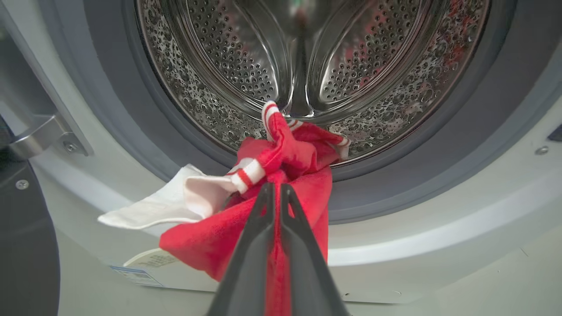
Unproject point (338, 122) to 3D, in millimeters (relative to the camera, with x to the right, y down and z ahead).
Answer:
(137, -107, 500)

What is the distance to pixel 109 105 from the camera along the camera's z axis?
0.157 meters

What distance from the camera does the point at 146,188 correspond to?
222 mm

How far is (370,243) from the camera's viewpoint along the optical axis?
265mm

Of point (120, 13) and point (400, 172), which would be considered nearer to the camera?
point (120, 13)

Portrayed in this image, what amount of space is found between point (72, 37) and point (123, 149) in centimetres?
9.2

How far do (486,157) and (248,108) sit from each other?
0.436m

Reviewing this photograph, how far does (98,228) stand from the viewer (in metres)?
0.250

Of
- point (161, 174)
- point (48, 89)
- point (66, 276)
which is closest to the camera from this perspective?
point (48, 89)

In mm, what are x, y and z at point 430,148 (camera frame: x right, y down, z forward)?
(145, -20, 202)

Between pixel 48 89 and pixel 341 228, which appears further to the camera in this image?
pixel 341 228

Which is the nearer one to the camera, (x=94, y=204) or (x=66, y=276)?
(x=94, y=204)

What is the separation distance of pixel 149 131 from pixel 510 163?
299 millimetres

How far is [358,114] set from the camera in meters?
0.483

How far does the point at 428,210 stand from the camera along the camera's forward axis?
0.216m

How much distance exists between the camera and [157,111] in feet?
0.631

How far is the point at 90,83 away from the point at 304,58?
0.397 metres

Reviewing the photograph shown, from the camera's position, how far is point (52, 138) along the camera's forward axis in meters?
0.159

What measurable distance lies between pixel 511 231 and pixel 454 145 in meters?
0.137

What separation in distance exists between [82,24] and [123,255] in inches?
11.76

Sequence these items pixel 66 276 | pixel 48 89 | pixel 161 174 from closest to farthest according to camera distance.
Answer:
pixel 48 89
pixel 161 174
pixel 66 276

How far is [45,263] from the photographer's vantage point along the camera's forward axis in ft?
0.534

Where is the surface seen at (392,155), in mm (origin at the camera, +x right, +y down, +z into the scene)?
(128, -15, 243)
